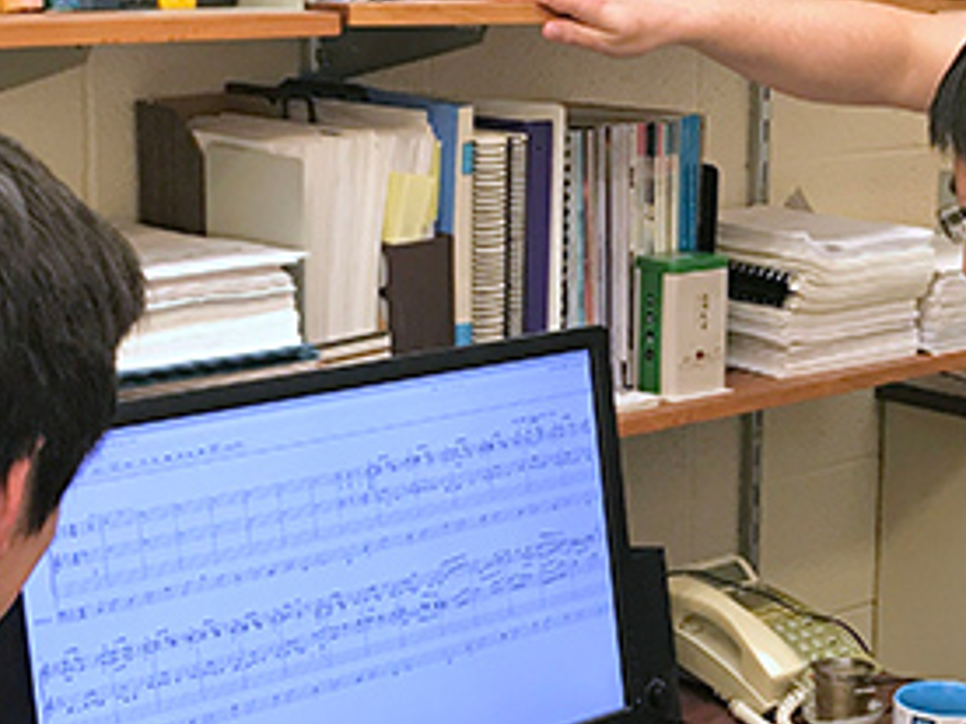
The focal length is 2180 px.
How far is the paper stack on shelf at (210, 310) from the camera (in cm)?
195.7
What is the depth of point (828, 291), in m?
2.559
